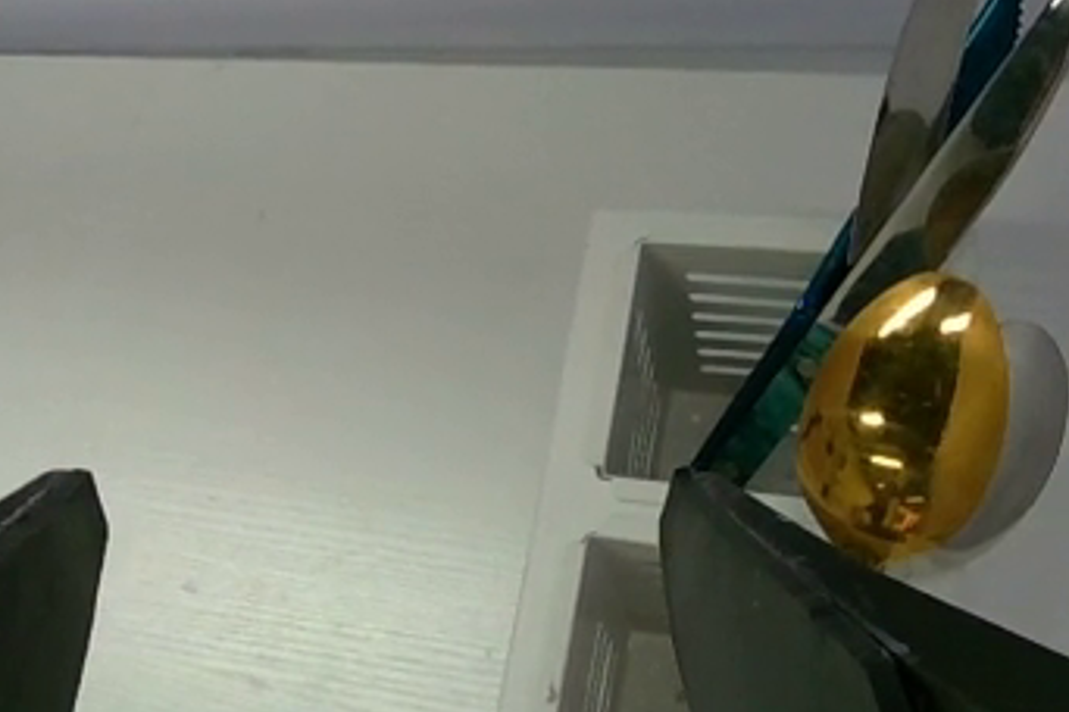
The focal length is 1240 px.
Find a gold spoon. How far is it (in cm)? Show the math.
Position in the image: (908, 413)
Edge pixels: (814, 381), (1002, 456)
Apparent size = √((1002 - 814)² + (456 - 381)²) = 202 px
True size ≈ 4.3 cm
Depth = focal length × true size / apparent size = 1240 × 4.3 / 202 = 26.4 cm
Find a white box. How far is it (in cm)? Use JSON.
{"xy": [632, 401], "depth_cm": 36.1}
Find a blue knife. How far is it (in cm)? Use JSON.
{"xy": [808, 320], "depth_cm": 35.3}
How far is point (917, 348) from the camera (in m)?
0.280
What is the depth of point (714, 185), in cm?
51.7
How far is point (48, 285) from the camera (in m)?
0.599
